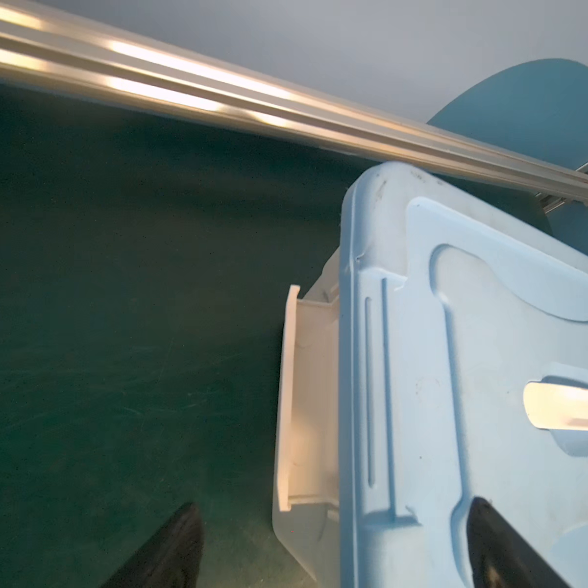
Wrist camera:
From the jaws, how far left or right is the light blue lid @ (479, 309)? right: 8.2 centimetres
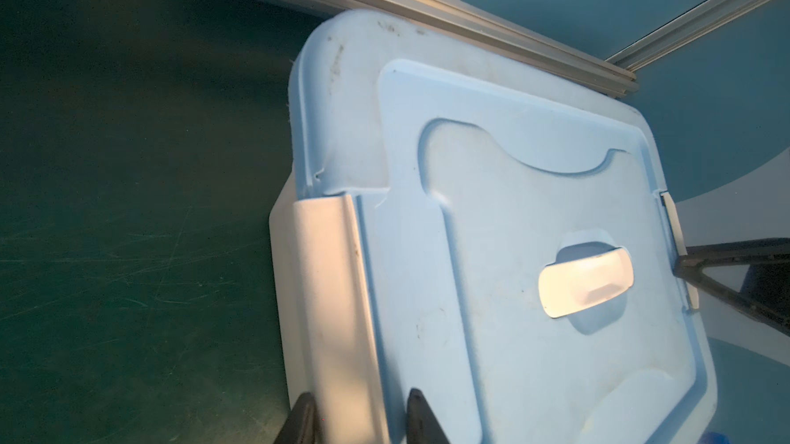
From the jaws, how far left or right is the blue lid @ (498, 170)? right: 6.8 centimetres
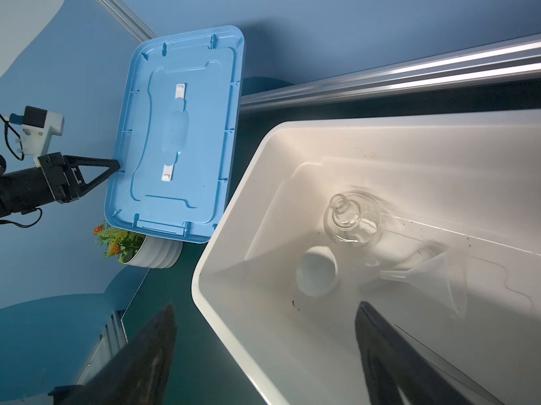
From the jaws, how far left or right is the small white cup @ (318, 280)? right: 7.8 centimetres
